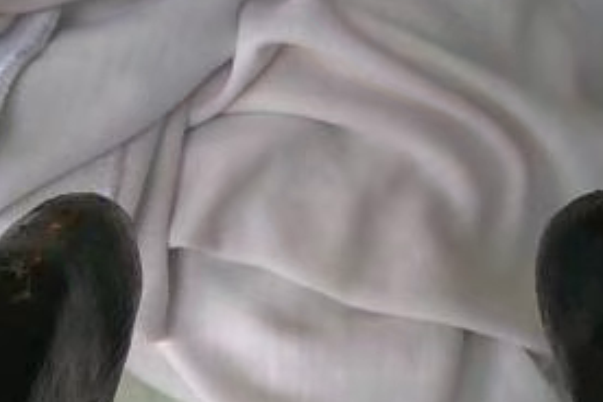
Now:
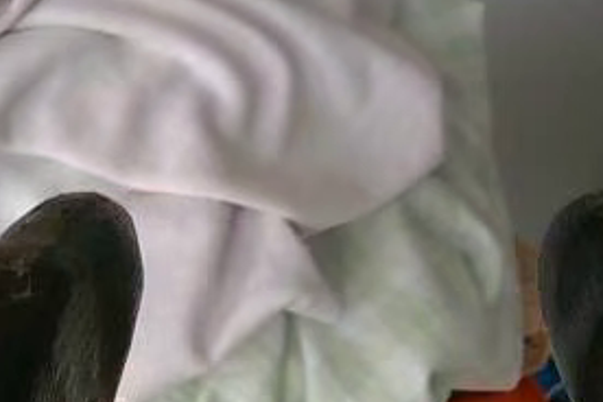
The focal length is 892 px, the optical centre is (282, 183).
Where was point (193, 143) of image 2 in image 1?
[423, 255]
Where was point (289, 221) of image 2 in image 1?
[529, 352]
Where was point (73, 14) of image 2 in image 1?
[290, 99]
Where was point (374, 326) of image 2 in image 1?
out of view
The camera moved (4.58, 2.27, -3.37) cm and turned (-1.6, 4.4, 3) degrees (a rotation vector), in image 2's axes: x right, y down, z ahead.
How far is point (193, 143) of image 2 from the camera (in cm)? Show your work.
Match in image 1: (423, 255)
Lens distortion: small
Corrected for the turn = (423, 255) rotated by (1.6, -4.4, -3) degrees = (356, 224)
Disparity in x = 356 − 193 = 163 px
Pixels from centre = 356 − 282 = 74 px
Depth = (focal length × move right − pixels from centre × move ahead) / disparity = (892 × 4.58 − 74 × (-3.37)) / 163 = (4085.36 − (-249.38)) / 163 = 4334.74 / 163 = 26.6 cm
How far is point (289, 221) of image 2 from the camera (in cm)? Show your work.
Match in image 1: (529, 352)
Lens distortion: small
Corrected for the turn = (529, 352) rotated by (1.6, -4.4, -3) degrees = (463, 312)
Disparity in x = 463 − 289 = 174 px
Pixels from centre = 463 − 282 = 181 px
Depth = (focal length × move right − pixels from centre × move ahead) / disparity = (892 × 4.58 − 181 × (-3.37)) / 174 = (4085.36 − (-609.97)) / 174 = 4695.33 / 174 = 27.0 cm
